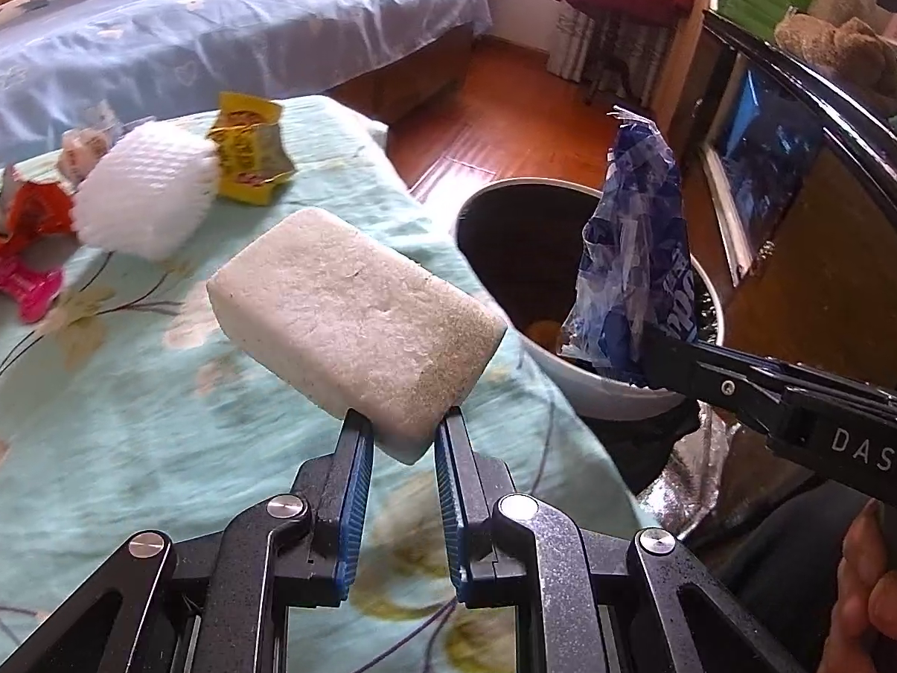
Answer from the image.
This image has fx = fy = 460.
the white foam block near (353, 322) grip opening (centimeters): 5
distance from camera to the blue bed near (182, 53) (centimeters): 50
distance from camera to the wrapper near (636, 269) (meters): 0.15
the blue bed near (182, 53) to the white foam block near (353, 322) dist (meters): 0.58
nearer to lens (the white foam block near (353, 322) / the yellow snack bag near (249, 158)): white foam block
